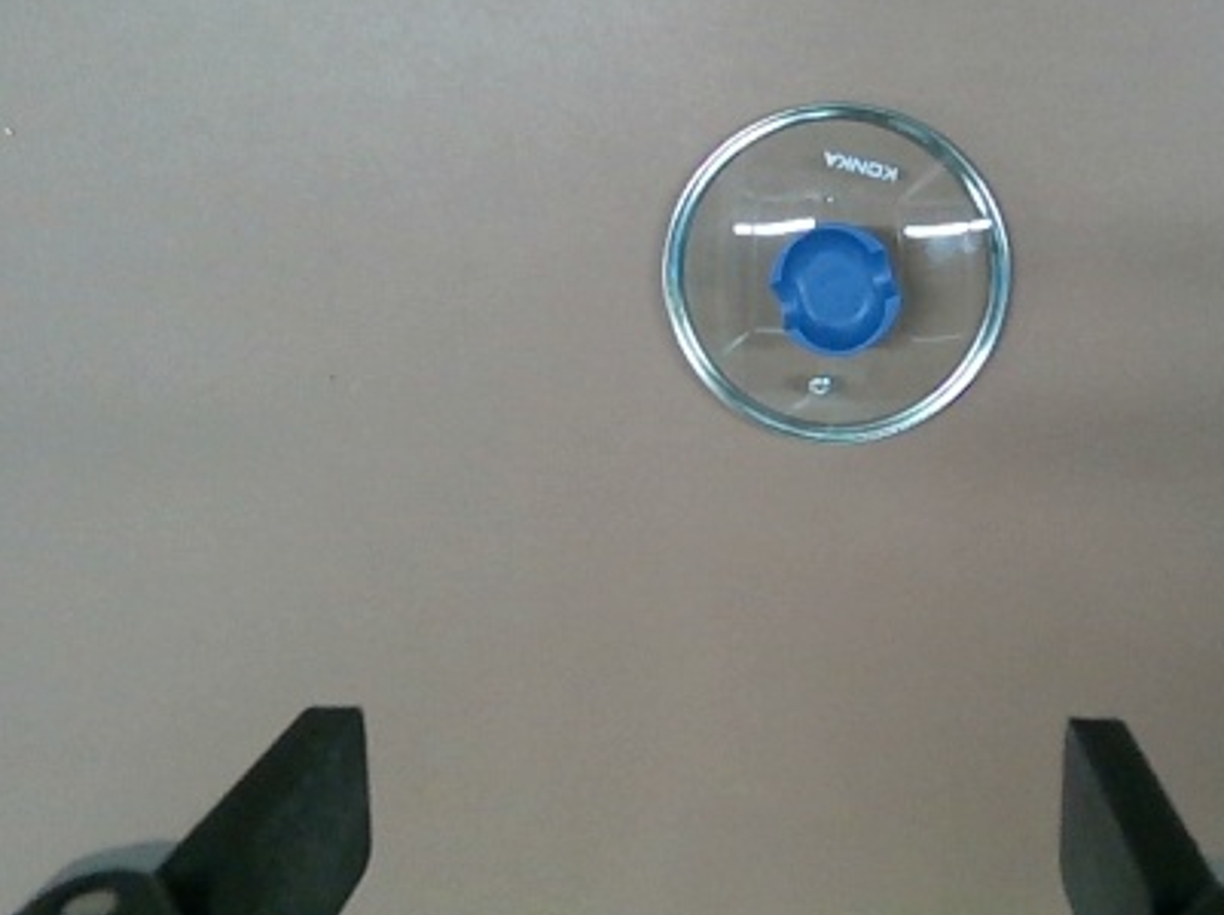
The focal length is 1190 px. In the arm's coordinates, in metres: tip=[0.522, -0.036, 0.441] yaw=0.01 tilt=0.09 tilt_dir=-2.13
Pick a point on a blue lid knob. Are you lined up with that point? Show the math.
Blue lid knob: pixel (831, 282)
Spot straight below the gripper: (808, 338)
Gap right in the picture: about 0.011 m
Gap up in the picture: about 0.027 m
Picture right, in the arm's axes = (cos(yaw), sin(yaw)) = (cos(0.01), sin(0.01)) = (1.000, 0.010)
Picture up, in the arm's axes = (-sin(yaw), cos(yaw)) = (-0.010, 1.000)
Move = gap right * picture right + gap up * picture up = 0.011 * (1.000, 0.010) + 0.027 * (-0.010, 1.000) = (0.011, 0.027) m
Target = tip + move = (0.522, -0.036) + (0.011, 0.027) = (0.533, -0.009) m
Length of the move = sqrt(0.011^2 + 0.027^2) = 0.029 m
Lined up (within 0.02 m)? 0.029 >= 0.02, so no
